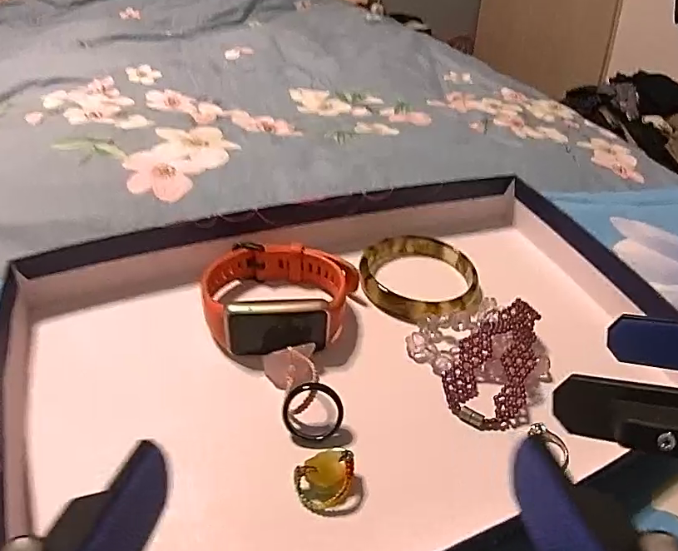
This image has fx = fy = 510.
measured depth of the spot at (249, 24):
51.8 inches.
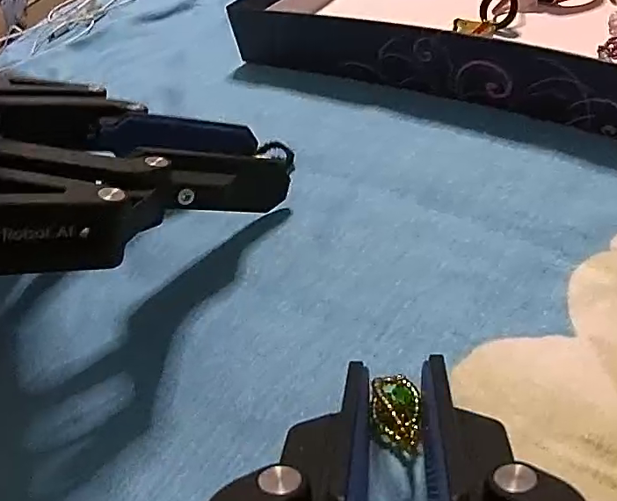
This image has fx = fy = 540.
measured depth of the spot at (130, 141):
7.0 inches.
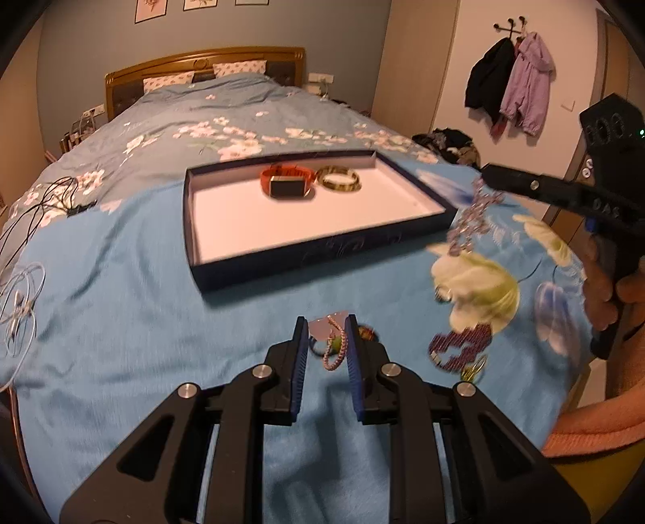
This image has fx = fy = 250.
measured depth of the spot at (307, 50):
66.5 inches.
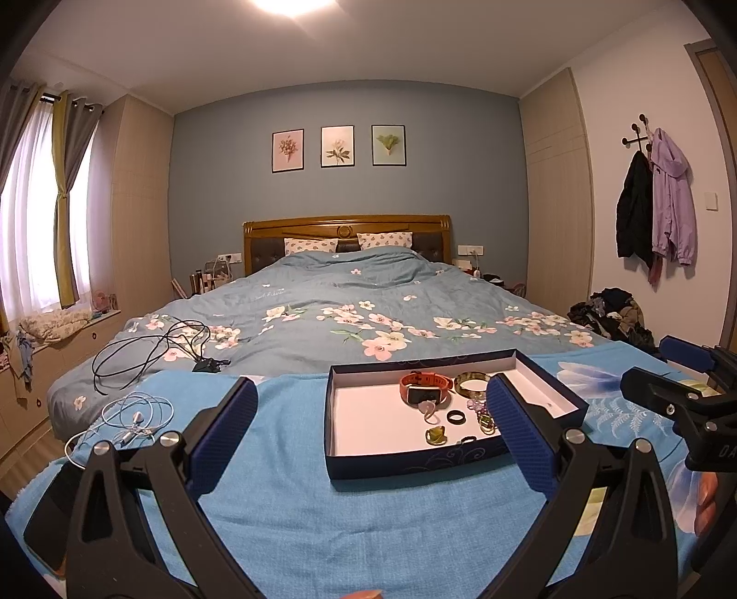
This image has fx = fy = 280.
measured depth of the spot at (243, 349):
27.0 inches.
